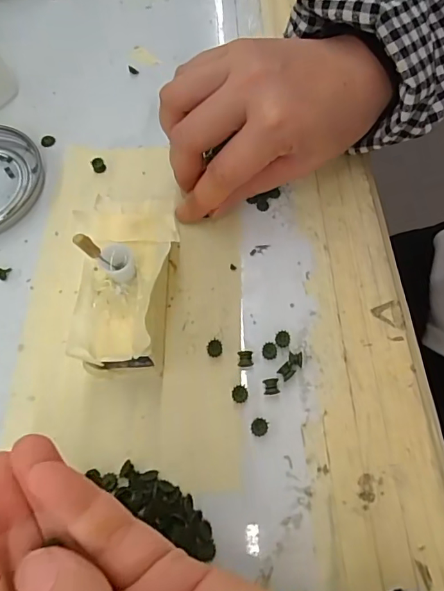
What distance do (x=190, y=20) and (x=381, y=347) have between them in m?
0.282

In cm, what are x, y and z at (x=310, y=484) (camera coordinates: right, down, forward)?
(4.0, 8.1, 21.9)

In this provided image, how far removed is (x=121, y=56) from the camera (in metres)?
0.319

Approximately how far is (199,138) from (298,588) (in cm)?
19.9

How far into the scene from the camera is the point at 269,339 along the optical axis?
242 millimetres

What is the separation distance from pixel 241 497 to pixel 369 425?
0.217 ft

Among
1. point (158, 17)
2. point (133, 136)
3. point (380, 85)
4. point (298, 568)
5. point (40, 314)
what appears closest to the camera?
point (298, 568)

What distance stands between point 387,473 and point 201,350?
0.101 meters

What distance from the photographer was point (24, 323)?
25.4 centimetres

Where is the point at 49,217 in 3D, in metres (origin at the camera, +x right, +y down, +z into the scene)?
(-0.098, -0.047, 0.275)

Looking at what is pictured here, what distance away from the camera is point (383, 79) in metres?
0.230

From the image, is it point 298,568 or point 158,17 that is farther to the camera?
point 158,17

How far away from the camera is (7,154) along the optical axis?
292 millimetres

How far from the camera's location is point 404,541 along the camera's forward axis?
20.9cm

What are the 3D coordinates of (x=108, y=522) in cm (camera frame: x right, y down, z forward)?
(-3.6, 7.3, 17.4)

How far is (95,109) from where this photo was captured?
1.005 ft

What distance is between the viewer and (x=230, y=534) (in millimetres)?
216

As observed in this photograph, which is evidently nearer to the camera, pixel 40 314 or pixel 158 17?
pixel 40 314

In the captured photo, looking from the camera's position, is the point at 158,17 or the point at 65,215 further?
the point at 158,17

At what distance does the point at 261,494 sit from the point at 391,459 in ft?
0.198

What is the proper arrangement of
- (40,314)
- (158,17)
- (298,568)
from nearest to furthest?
1. (298,568)
2. (40,314)
3. (158,17)

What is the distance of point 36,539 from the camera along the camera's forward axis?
17.6 centimetres

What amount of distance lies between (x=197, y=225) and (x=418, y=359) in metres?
0.137
